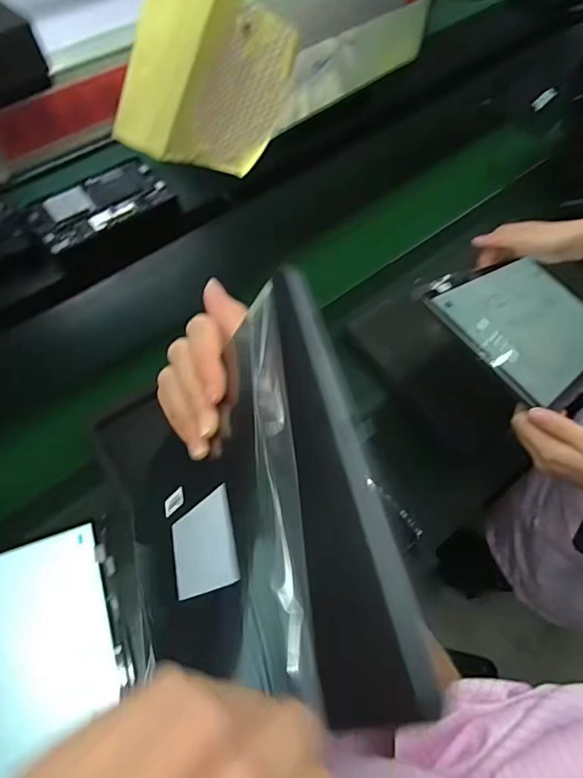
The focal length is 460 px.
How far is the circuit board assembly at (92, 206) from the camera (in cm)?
90.2
